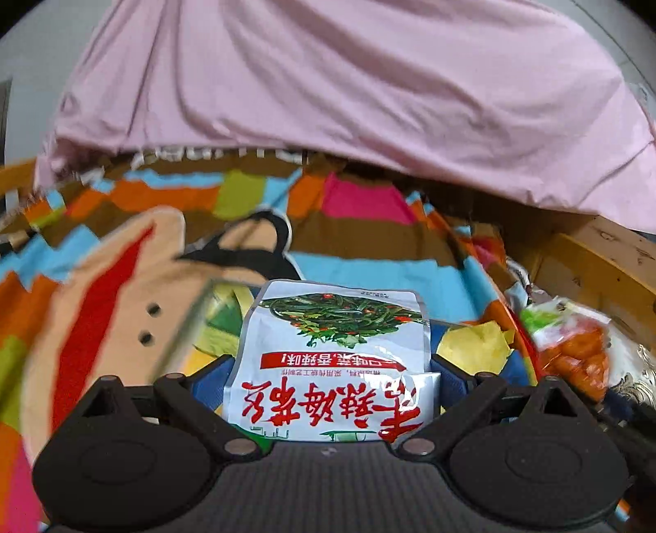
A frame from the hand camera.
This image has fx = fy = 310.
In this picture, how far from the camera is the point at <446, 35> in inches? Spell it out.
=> fifteen inches
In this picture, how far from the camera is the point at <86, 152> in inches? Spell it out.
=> eighteen inches
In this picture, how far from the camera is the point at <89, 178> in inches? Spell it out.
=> sixteen inches
